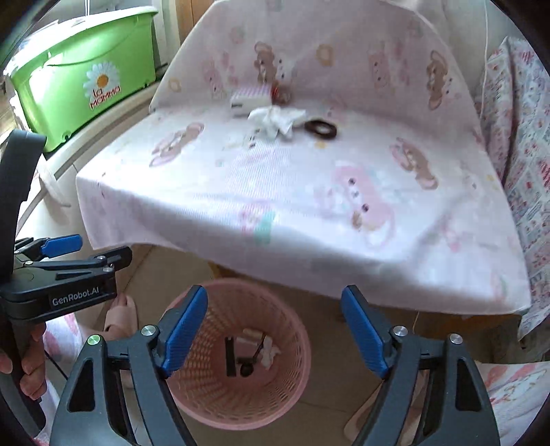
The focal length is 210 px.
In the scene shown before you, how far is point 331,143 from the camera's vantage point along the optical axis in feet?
0.637

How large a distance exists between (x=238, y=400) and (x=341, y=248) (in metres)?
0.395

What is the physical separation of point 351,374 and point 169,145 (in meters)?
0.572

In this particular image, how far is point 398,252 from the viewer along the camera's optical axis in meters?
0.115

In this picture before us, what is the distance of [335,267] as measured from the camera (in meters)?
0.119

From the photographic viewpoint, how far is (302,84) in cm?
25.5

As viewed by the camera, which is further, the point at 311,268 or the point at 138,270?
the point at 138,270

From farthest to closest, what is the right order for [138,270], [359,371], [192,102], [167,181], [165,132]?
[138,270], [359,371], [192,102], [165,132], [167,181]

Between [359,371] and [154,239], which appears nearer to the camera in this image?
[154,239]

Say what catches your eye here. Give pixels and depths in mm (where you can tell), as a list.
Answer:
- pink perforated plastic basket [193,405]
- pink cartoon-print table [241,192]: 150 mm

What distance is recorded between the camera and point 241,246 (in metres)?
0.133

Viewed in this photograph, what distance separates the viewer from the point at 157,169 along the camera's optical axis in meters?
0.177

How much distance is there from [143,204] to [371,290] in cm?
18.7

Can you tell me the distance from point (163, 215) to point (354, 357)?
20.07 inches

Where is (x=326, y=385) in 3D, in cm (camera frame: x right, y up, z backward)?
(12.0, -36.3, -39.1)

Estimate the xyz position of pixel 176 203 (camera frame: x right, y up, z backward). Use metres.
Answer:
(-0.074, 0.021, -0.147)

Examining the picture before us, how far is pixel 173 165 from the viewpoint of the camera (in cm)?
17.9

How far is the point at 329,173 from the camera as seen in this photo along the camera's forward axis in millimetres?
164
